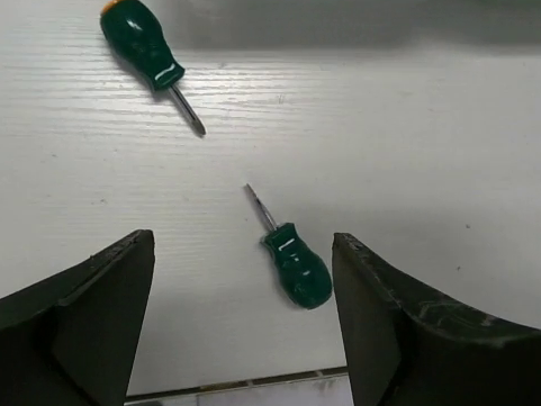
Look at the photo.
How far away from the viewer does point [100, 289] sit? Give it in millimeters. approx. 101 mm
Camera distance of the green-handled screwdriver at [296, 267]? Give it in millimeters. approx. 300 mm
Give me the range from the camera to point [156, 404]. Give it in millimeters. approx. 304 mm
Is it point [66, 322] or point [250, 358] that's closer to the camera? point [66, 322]
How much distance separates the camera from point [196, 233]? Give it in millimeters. approx. 307 mm
